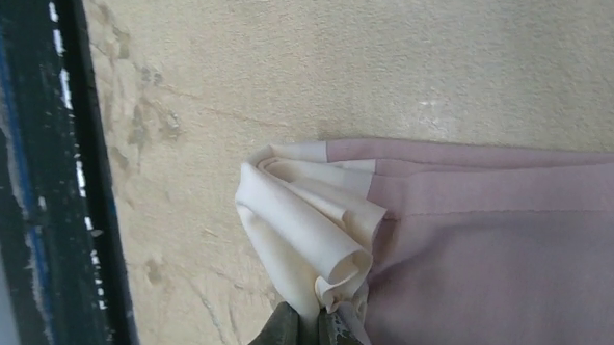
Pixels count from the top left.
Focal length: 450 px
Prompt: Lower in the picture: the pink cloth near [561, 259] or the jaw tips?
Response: the jaw tips

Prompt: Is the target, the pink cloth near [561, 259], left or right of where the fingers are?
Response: right

